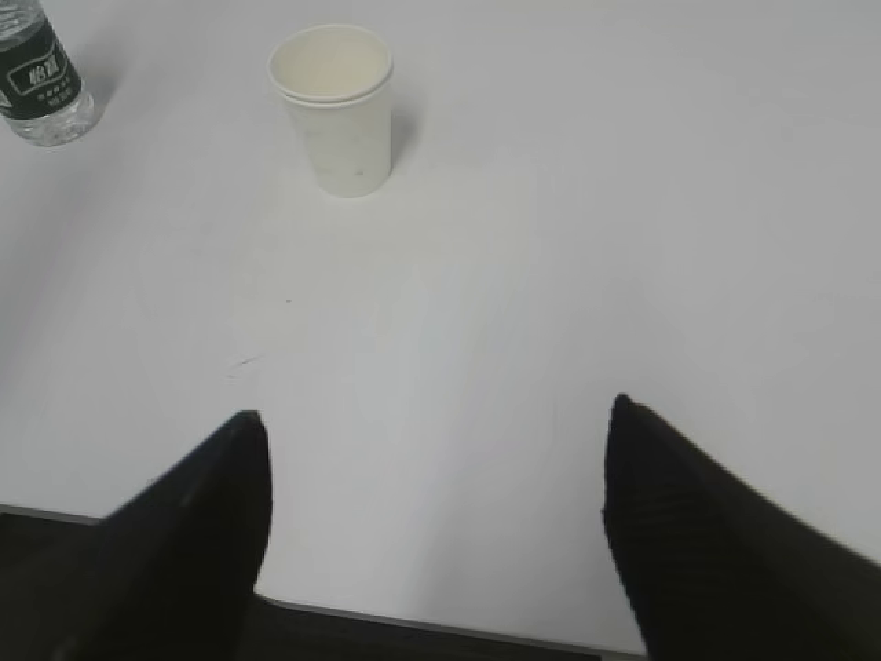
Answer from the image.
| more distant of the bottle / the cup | the bottle |
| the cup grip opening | 6 centimeters |
